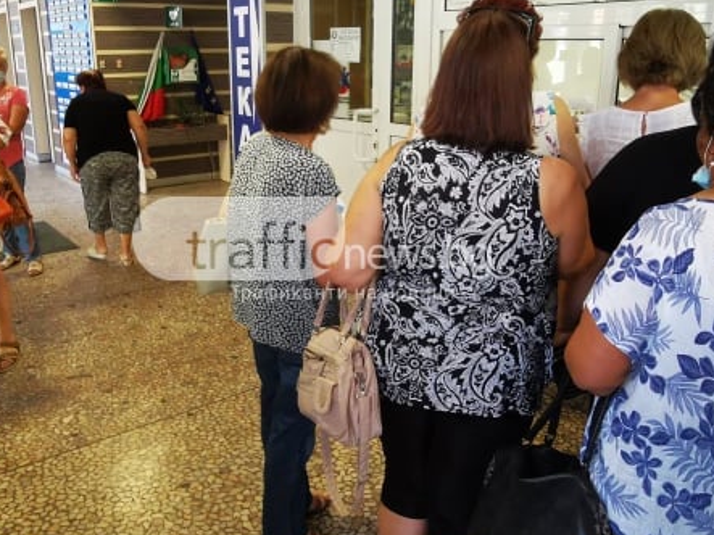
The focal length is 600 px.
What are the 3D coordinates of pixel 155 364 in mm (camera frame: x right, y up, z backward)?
(-1085, -516, -3156)

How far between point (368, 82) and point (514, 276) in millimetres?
2924

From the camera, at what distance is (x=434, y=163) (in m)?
1.26

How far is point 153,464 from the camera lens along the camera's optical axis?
2373 millimetres

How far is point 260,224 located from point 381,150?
2468mm

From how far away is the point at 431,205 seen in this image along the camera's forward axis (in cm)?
127

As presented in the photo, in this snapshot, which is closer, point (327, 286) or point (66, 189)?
point (327, 286)

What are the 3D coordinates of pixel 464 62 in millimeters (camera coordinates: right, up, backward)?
(215, 421, -1238)

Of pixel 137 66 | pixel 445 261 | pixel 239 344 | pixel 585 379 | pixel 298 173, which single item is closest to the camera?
pixel 585 379

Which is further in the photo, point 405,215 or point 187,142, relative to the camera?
point 187,142

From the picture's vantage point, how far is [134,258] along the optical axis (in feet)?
15.4

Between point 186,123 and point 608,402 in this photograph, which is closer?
point 608,402

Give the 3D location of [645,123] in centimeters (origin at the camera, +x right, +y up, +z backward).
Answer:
(87, 44, -190)

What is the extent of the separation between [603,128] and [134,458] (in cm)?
214

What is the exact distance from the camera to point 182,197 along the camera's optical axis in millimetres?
6264

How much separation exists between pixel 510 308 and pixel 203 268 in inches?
52.3

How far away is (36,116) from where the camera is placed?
864cm

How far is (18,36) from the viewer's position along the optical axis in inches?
333

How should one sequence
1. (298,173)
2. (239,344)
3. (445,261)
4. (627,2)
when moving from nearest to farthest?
(445,261), (298,173), (627,2), (239,344)

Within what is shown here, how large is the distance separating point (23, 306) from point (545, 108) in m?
3.44

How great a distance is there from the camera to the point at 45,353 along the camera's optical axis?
3.23 meters

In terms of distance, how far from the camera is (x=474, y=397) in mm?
1361

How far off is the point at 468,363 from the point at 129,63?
21.4 feet
